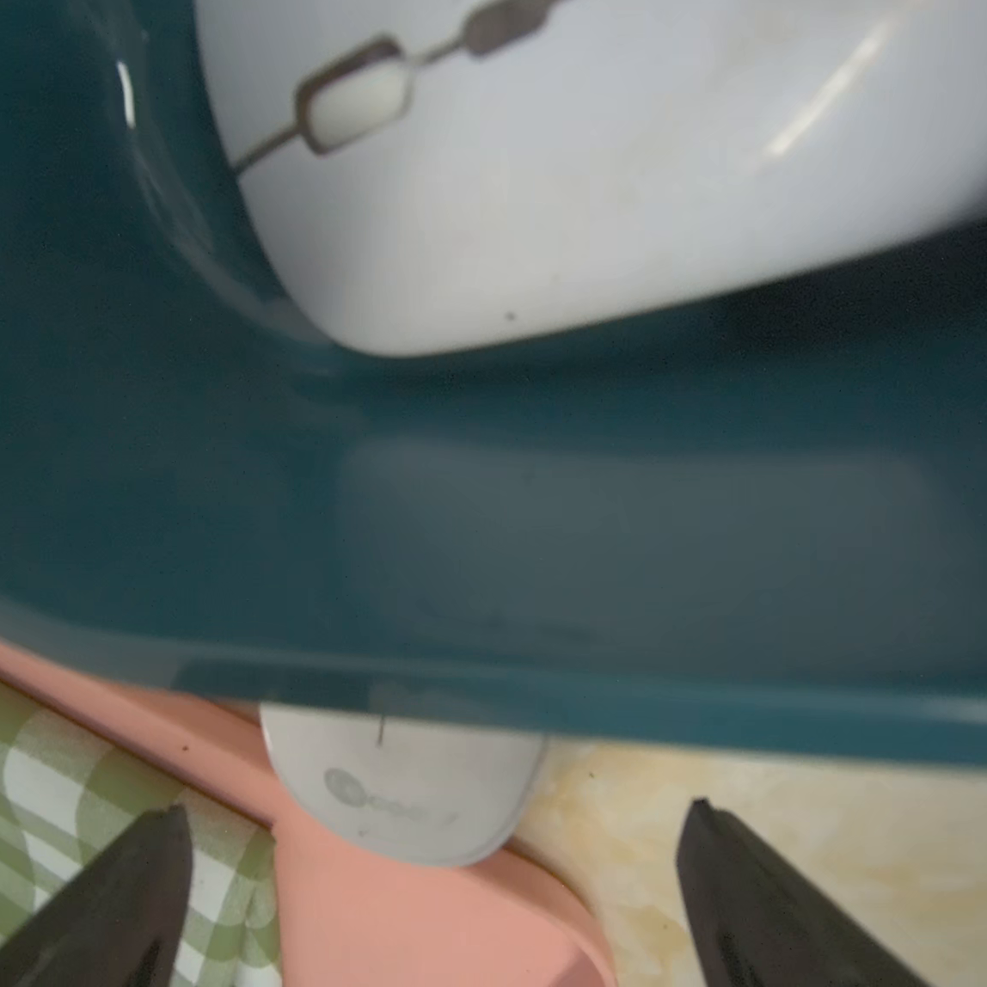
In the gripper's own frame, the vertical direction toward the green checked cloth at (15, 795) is down.
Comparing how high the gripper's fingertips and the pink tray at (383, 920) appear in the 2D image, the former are higher.
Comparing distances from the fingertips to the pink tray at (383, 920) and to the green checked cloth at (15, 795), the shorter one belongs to the pink tray.
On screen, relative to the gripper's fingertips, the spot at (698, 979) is lower.
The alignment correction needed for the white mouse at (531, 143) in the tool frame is 1.2 cm to the right and 9.1 cm up.
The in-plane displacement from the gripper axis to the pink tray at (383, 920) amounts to 0.9 cm to the left and 9.7 cm down.
